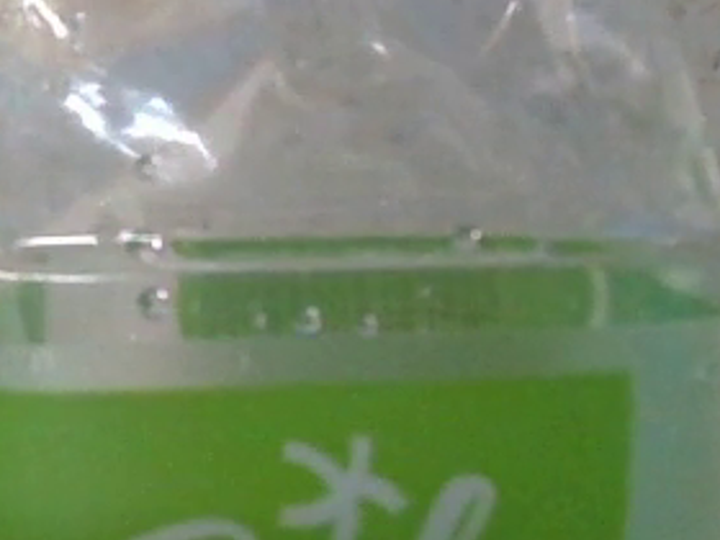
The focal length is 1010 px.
> Roughly how far is the point at 590,533 from the point at 50,423 in the actual scene?
About 29 millimeters, straight-line.
> Next, the distance between the point at 163,397 and the point at 212,453.
That's roughly 4 millimeters.
> I need the actual distance from the point at 502,497 to the point at 713,93, not the on-screen one.
Approximately 157 millimeters.
> Camera-wise, the point at 713,93 or the point at 212,453, which is closer?
It's the point at 212,453.
> Report the depth value at the point at 163,397.
The camera is 51 millimeters from the point at 163,397.
> Can you tell how far the point at 145,428 is from the camera?
Around 51 millimeters.
> How far away does the point at 590,533 sit from the point where this was shot?
The depth is 55 millimeters.
> Is the point at 502,497 more than 41 millimeters from where the picture was taken? Write 1 for yes and 0 for no.
1
